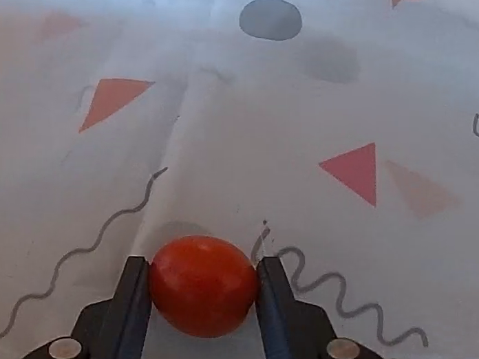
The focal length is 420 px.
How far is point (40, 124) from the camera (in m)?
0.167
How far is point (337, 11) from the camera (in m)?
0.193
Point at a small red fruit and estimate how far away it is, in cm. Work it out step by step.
Location: (201, 279)
Endpoints: (153, 259), (248, 310)
Size in pixels = √((248 - 153)² + (310 - 259)²) = 108 px
Actual size ≈ 2.9 cm
Depth = focal length · actual size / size in pixels = 420 · 2.9 / 108 = 11.3 cm
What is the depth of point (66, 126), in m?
0.166
